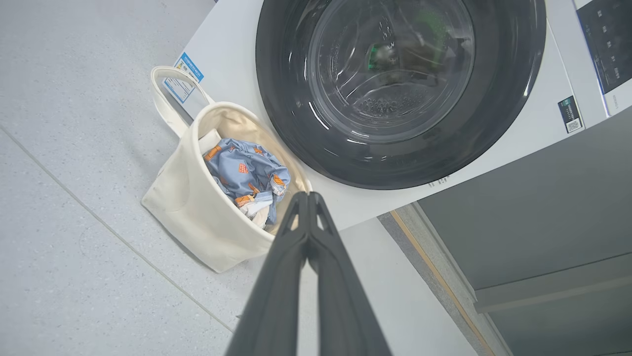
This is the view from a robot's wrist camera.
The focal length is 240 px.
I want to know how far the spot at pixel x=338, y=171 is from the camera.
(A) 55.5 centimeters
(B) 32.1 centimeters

A

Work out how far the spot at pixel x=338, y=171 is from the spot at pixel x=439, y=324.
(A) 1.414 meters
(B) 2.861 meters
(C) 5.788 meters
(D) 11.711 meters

A

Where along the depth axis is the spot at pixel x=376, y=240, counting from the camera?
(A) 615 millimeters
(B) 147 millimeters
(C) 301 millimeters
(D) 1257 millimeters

D

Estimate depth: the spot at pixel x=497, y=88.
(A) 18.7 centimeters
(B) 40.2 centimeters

B

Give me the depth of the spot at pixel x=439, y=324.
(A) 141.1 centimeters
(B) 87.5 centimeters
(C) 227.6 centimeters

A

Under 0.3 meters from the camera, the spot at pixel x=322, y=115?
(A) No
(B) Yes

A

